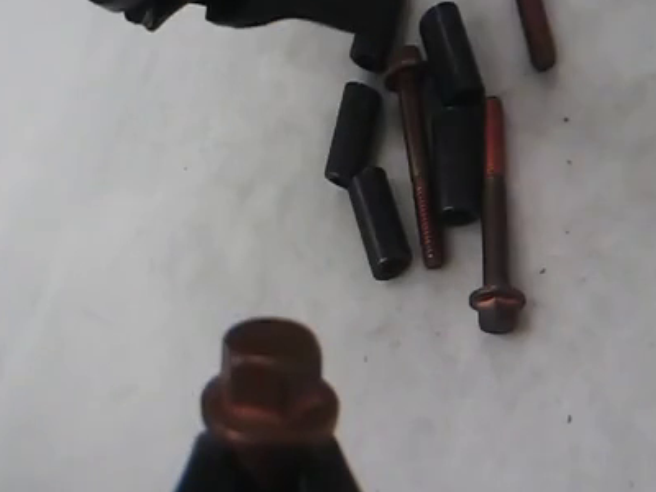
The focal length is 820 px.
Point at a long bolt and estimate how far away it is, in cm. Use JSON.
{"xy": [497, 304], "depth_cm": 26.8}
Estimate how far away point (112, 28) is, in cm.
43.0
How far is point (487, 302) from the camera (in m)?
0.27
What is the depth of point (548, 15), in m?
0.29
